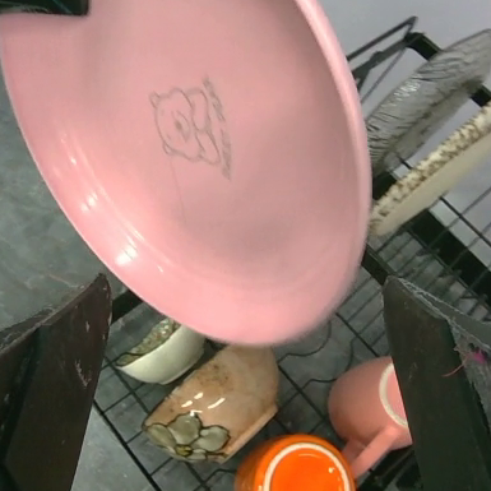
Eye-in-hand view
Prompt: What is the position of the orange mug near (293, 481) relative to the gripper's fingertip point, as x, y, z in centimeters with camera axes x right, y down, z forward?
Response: (3.4, 18.1, 23.6)

